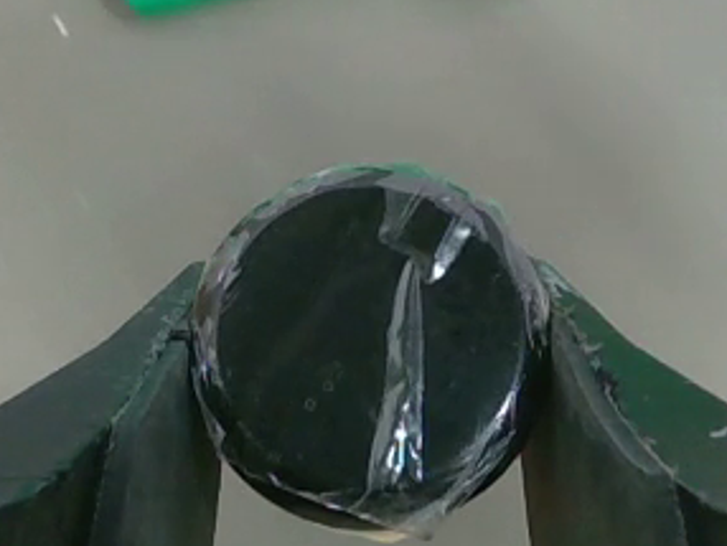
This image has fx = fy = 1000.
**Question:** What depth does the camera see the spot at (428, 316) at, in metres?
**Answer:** 0.112 metres

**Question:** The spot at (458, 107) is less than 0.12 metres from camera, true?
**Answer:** No

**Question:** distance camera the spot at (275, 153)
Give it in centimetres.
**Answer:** 27.7 centimetres

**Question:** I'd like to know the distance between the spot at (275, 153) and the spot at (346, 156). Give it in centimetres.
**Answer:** 2.0 centimetres

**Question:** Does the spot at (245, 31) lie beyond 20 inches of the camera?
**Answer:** No

